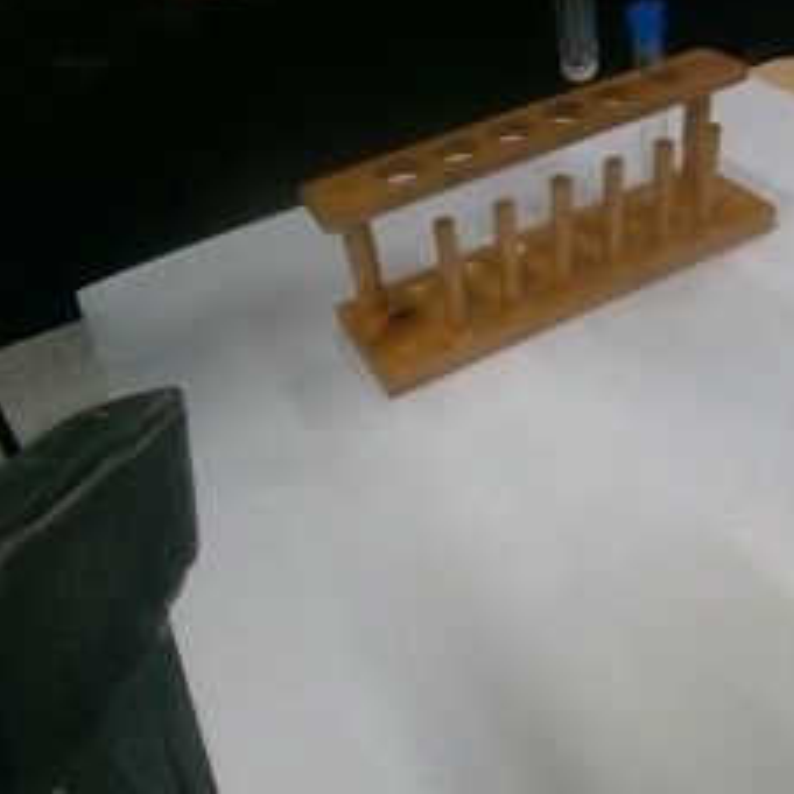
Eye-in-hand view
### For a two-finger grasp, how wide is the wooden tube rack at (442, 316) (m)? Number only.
0.102

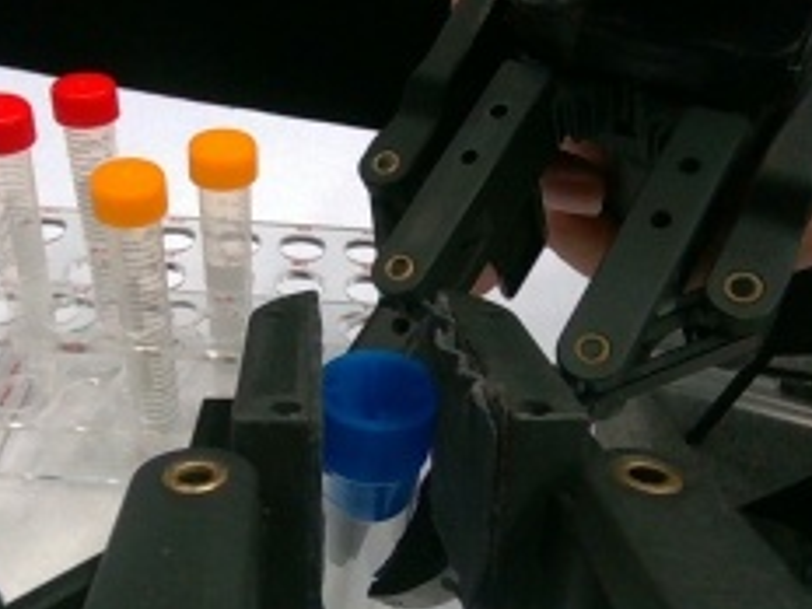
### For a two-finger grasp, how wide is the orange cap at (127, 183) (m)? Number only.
0.020

